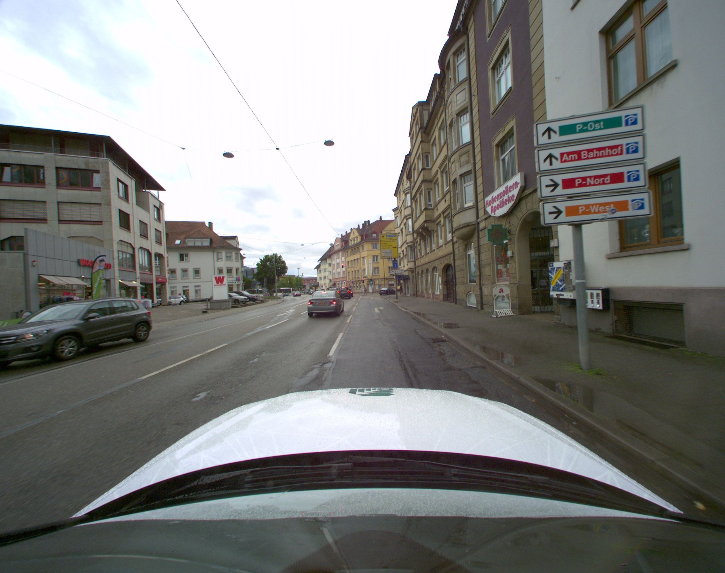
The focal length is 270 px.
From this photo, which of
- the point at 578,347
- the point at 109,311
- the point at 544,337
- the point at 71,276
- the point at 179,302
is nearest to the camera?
the point at 578,347

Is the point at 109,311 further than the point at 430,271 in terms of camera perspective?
No

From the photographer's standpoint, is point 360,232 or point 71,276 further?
point 360,232

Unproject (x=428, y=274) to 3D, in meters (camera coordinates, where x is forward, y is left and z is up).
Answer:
(26.09, -5.91, 1.01)

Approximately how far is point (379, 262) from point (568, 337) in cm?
6612

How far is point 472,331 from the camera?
826 cm

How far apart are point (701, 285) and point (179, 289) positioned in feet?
217

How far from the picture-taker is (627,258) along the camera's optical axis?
6.00 metres

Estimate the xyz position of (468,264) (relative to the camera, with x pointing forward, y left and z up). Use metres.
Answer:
(15.91, -5.94, 1.16)

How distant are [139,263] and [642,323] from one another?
40.8 meters

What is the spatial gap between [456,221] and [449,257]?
3.96 m

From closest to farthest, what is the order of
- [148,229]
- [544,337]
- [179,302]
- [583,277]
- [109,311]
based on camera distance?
1. [544,337]
2. [583,277]
3. [109,311]
4. [148,229]
5. [179,302]

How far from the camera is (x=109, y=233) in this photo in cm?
2491

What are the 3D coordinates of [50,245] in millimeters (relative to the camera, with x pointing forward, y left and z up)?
(17925, 20943, 2575)

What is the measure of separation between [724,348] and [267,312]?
20.5 meters

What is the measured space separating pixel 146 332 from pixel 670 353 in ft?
47.4

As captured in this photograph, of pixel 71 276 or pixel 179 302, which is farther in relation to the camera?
pixel 179 302

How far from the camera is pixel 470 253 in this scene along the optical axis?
15551mm

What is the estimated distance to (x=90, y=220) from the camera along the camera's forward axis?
2456 cm

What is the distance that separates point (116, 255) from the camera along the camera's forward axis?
25450 millimetres

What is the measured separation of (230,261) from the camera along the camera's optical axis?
57309mm

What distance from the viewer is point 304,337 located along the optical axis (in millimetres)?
8591

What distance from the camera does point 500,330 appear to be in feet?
26.9
